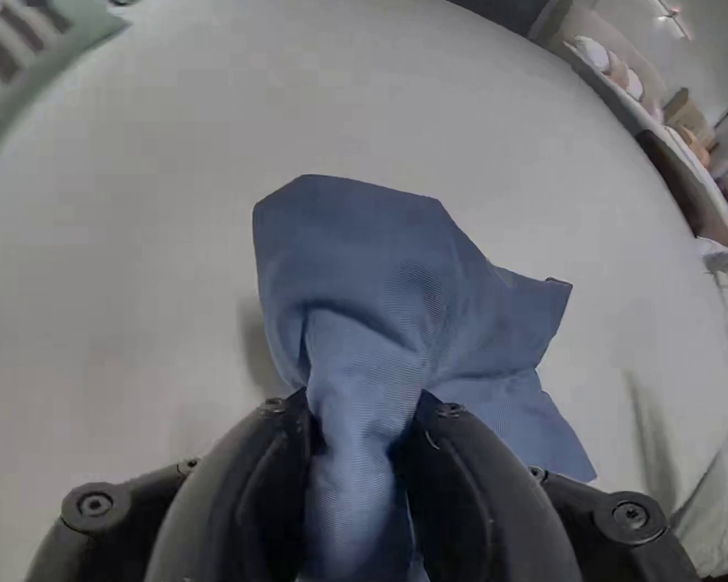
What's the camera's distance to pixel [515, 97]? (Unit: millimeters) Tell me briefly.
Pixel [515, 97] is at a depth of 455 mm.
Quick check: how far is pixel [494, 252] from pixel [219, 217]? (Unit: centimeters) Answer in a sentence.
Measured point to point, pixel [494, 252] and pixel [219, 217] are 22.7 cm apart.
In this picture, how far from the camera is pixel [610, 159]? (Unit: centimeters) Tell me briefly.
Pixel [610, 159] appears at a camera distance of 50.7 cm.
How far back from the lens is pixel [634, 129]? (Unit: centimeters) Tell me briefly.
From the lens, pixel [634, 129] is about 131.0 cm away.
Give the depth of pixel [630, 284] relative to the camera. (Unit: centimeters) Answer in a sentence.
Relative to the camera, pixel [630, 284] sits at a depth of 32.1 cm.
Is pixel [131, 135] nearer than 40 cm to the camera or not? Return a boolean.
True
